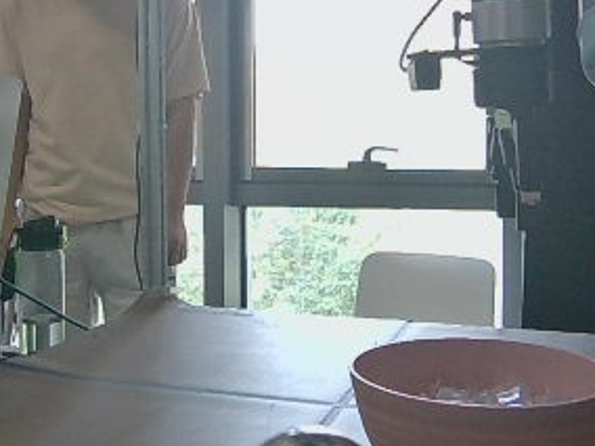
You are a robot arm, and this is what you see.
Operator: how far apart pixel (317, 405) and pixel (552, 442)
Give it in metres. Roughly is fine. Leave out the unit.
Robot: 0.3
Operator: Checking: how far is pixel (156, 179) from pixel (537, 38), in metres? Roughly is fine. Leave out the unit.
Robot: 0.7
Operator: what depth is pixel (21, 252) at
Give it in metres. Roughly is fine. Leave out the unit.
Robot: 1.5
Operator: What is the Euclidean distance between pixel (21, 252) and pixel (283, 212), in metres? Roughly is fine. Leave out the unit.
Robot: 1.5
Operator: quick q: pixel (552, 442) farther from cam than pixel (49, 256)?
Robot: no
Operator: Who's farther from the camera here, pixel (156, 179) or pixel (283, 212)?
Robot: pixel (283, 212)
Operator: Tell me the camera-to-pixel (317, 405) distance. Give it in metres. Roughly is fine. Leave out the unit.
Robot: 1.0
